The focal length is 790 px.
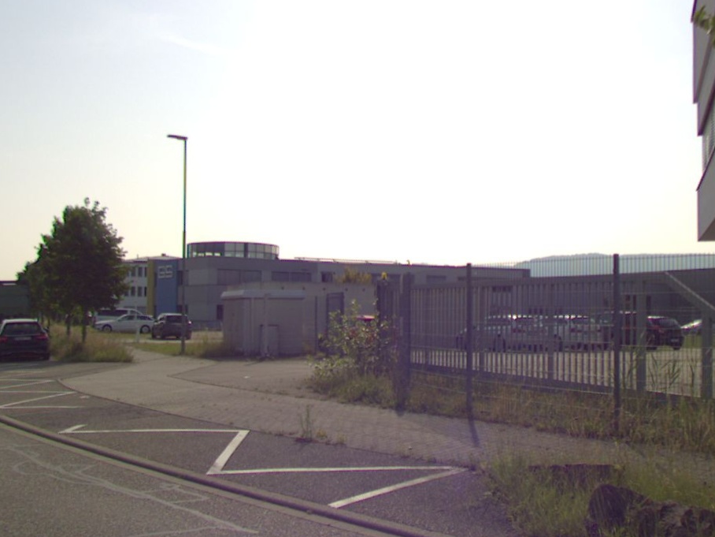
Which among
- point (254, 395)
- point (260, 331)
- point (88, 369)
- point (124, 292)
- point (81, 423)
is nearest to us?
point (81, 423)

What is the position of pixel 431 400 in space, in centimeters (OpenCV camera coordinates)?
(116, 198, 1203)

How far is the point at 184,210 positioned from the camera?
30008mm

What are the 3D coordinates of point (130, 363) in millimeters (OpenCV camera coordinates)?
(-7254, 2956, 25465)

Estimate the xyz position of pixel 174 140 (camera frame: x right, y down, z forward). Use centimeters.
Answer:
(-681, -463, 2983)

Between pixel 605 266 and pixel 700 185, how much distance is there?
46.1 feet

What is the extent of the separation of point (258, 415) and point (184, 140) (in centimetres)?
1998

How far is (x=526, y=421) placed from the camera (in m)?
9.99

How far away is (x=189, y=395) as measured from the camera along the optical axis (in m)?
15.2

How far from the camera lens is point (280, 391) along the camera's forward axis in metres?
15.6

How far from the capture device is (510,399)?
36.4ft

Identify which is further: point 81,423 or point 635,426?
point 81,423

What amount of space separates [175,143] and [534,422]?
2294 cm

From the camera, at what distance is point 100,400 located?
1476 cm

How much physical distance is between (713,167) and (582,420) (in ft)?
35.1

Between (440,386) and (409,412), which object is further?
(440,386)

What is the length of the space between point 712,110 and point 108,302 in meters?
20.9

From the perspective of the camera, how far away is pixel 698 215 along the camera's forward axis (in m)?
22.5

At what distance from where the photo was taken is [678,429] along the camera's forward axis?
29.1ft

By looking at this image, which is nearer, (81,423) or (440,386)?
(81,423)

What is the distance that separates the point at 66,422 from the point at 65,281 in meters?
18.6

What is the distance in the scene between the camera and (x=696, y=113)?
22.7m

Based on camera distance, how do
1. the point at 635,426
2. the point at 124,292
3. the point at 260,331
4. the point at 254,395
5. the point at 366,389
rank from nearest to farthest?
the point at 635,426
the point at 366,389
the point at 254,395
the point at 260,331
the point at 124,292
